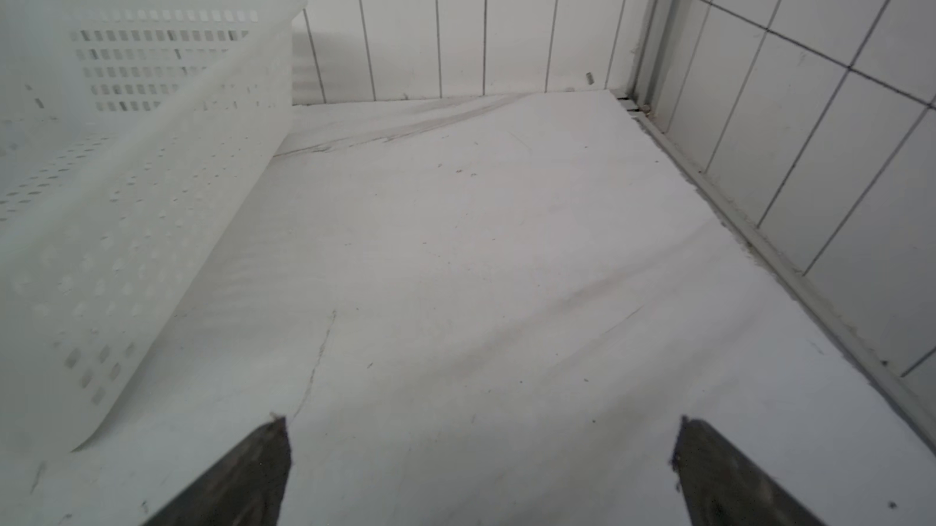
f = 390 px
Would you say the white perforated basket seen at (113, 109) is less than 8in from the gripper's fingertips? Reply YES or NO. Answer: NO
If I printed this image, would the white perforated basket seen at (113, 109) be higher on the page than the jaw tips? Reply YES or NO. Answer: YES
